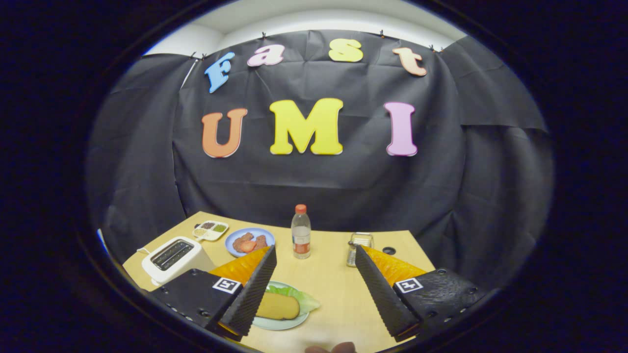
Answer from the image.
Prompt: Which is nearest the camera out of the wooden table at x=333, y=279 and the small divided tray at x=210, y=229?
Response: the wooden table

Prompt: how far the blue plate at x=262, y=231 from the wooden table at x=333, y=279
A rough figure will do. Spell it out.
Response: sixteen inches

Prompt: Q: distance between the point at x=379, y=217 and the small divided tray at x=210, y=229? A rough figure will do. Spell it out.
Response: thirty-five inches

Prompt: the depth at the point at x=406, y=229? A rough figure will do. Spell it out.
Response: thirty-two inches

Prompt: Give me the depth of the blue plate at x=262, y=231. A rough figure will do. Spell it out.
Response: twenty-five inches

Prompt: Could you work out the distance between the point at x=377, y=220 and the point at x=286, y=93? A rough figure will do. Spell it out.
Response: thirty-eight inches

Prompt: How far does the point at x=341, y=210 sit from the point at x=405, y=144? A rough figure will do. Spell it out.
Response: twenty-one inches

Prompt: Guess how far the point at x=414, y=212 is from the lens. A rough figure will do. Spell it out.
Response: thirty-one inches

